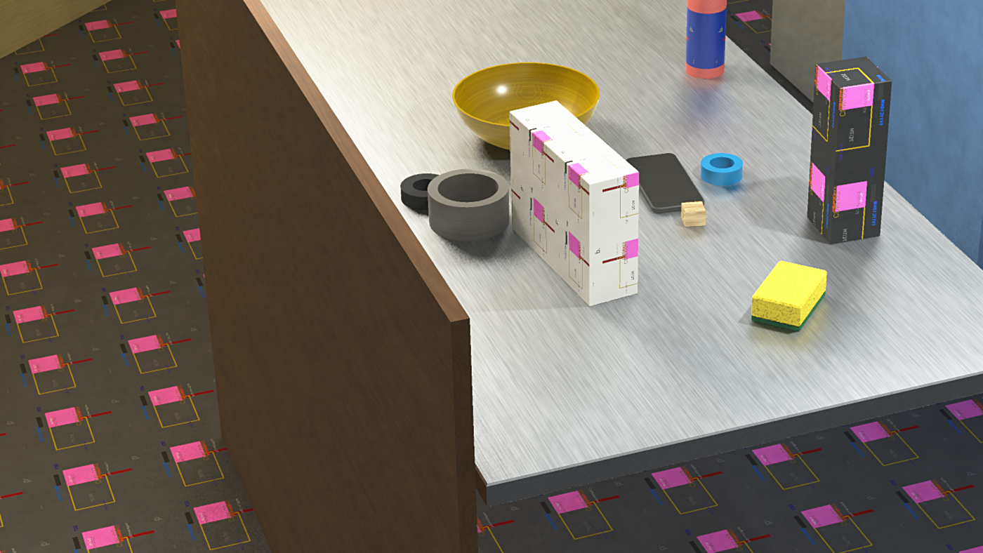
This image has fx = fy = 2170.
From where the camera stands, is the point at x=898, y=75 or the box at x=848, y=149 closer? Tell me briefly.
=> Closer: the box at x=848, y=149
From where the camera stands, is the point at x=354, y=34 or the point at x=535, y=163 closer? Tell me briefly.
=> Closer: the point at x=535, y=163
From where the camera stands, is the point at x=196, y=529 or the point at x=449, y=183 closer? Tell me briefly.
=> Closer: the point at x=449, y=183
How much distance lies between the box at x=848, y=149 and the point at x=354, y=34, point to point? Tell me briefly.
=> About 0.92 m apart.
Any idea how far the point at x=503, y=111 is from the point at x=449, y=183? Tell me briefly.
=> Looks like 0.27 m.
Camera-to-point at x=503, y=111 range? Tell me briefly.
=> Roughly 2.96 m.
